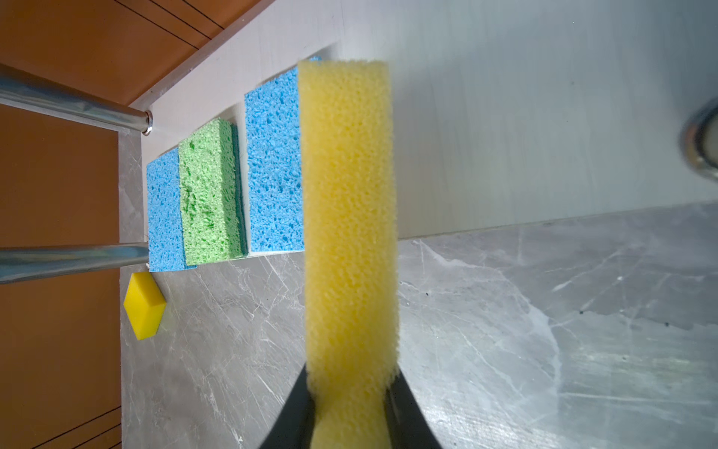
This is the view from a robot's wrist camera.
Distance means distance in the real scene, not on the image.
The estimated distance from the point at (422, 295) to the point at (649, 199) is fourteen centimetres.
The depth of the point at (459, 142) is fourteen centimetres.
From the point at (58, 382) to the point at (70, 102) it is fifty-six centimetres.
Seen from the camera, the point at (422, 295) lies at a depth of twenty-one centimetres.
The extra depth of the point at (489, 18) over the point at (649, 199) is three centimetres.
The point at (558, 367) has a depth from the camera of sixteen centimetres.
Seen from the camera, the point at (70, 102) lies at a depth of twenty-seven centimetres.
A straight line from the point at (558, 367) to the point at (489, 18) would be twenty centimetres long.
